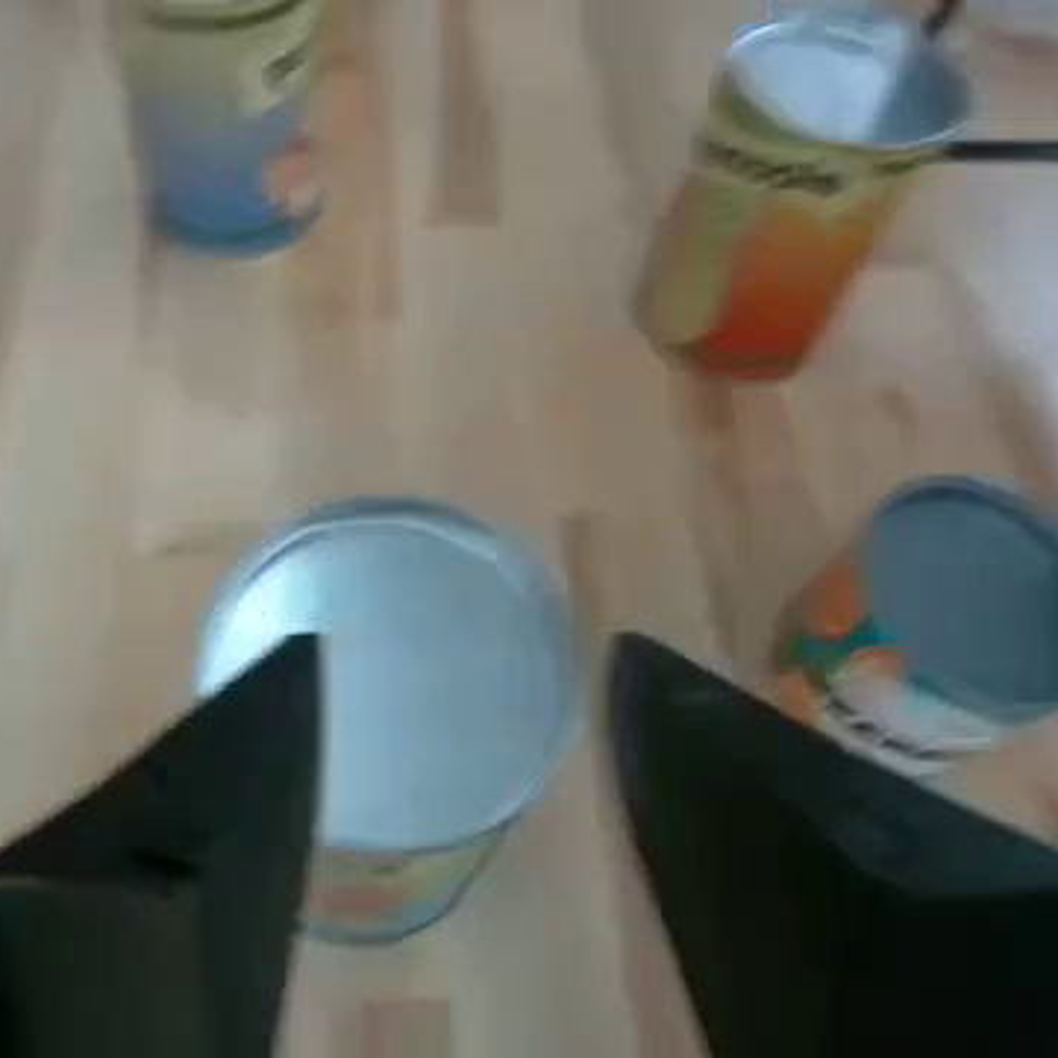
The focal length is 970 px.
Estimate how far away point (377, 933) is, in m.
0.222
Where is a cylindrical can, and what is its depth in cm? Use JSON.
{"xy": [836, 98], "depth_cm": 26.7}
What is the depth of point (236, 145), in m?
0.309
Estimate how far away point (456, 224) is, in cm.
36.5
